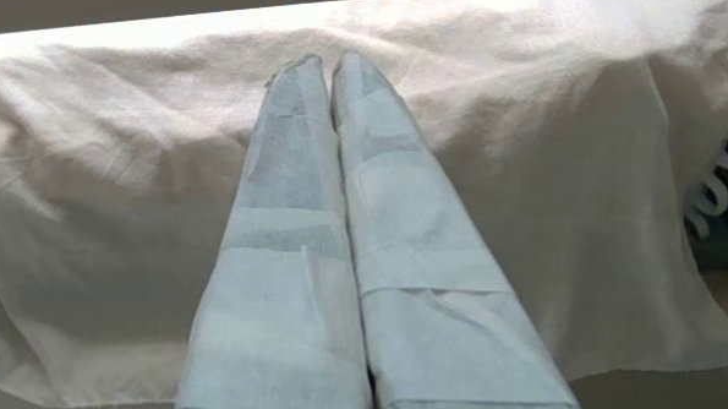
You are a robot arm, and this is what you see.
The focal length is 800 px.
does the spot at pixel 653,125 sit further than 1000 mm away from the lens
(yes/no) No.
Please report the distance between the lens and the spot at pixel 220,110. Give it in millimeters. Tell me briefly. The spot at pixel 220,110 sits about 665 mm away.
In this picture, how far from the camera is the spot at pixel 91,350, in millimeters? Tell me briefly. The spot at pixel 91,350 sits about 712 mm away.
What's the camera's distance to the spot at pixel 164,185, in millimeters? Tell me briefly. About 667 mm.
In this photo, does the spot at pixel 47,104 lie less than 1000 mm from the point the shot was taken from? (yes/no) Yes.
